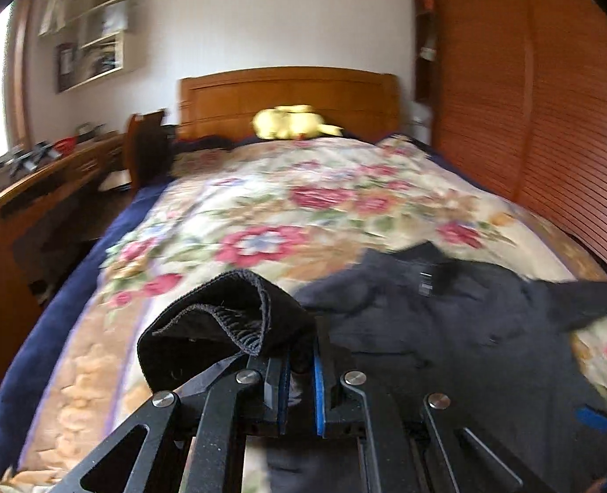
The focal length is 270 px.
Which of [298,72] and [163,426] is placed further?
[298,72]

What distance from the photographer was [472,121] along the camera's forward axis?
3.415 ft

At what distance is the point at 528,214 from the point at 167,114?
6.116 feet

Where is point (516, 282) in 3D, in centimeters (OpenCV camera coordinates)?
(41.4, 6.5, 40.7)

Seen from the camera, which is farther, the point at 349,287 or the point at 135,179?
the point at 135,179

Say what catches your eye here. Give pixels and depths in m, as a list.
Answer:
- cuff (225, 315): 0.109 m

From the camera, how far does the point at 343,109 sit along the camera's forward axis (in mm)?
1496

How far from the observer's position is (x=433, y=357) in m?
0.313

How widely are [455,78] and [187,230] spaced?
145.2 cm

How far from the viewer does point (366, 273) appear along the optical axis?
44.8cm

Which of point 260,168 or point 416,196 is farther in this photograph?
point 260,168

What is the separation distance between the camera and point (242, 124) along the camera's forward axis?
56.58 inches

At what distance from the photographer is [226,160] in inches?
46.70

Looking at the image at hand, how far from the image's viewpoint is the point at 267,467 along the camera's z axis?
19.8cm

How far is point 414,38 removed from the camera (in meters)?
1.347

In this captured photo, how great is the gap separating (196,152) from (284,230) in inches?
35.09

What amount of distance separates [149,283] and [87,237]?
2.079 ft

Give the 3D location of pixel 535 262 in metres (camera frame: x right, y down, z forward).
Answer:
(0.559, 0.031, 0.476)
